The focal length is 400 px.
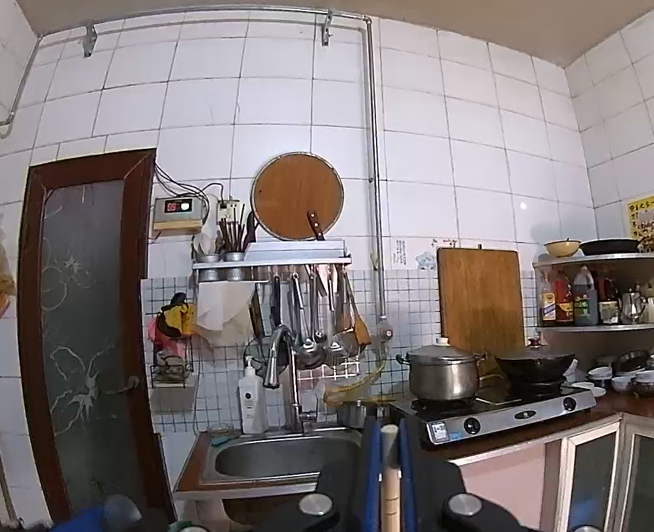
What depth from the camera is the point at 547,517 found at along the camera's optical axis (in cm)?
105.1

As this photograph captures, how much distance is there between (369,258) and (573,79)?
73.05 inches

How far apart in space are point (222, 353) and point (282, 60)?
1316mm

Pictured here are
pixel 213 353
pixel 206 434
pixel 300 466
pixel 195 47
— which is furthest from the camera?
pixel 195 47

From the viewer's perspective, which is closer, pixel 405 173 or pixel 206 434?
pixel 206 434

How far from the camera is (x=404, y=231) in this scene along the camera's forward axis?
1678mm

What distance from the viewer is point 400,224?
167.9 centimetres

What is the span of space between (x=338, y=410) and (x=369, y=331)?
0.33 m

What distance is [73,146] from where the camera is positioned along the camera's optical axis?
1476 millimetres

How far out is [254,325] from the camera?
4.721ft

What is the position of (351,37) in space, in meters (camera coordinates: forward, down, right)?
(1.788, -1.159, 0.077)

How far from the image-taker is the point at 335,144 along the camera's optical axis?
168.3cm

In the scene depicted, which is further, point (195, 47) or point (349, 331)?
point (195, 47)

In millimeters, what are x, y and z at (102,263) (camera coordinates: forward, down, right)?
(1457, -39, -920)

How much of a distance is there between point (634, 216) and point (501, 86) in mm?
1015

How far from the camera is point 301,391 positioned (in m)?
1.44

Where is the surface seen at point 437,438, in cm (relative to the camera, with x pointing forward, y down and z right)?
(104.0, 49.0, 31.0)

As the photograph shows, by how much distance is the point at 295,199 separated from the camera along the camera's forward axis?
1591 mm

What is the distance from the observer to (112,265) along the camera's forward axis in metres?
1.46

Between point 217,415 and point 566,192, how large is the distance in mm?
2068

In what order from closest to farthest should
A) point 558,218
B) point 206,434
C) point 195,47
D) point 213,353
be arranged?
point 206,434
point 213,353
point 195,47
point 558,218

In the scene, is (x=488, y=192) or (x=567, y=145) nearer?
(x=488, y=192)

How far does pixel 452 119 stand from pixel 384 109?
1.160 ft
